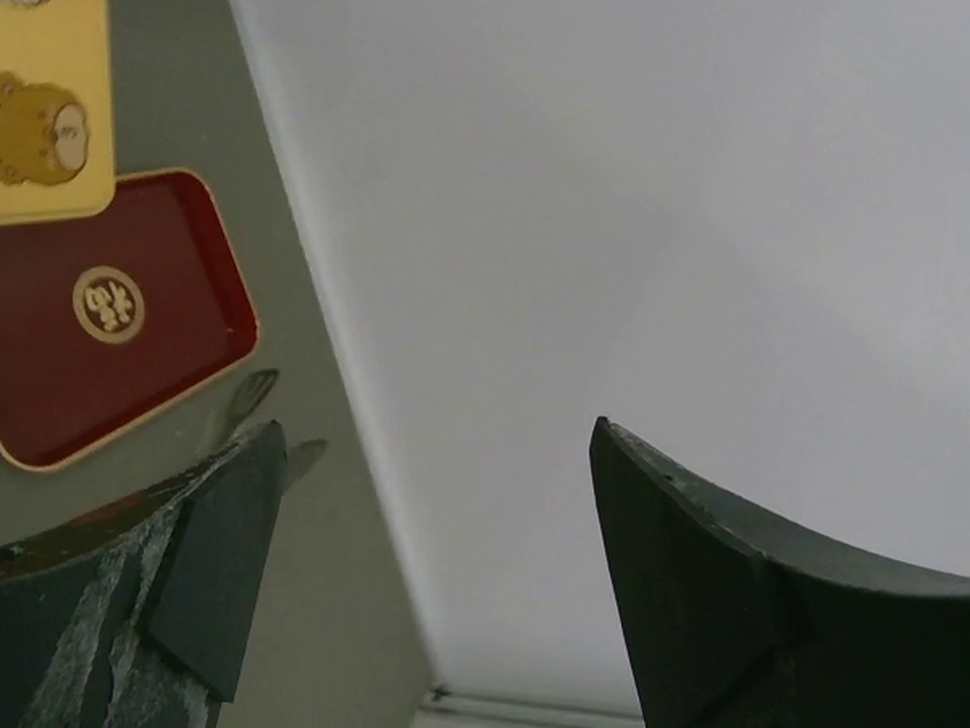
Input: Can you see if the red tray at <78, 325> is left of the fingertips?
Output: yes
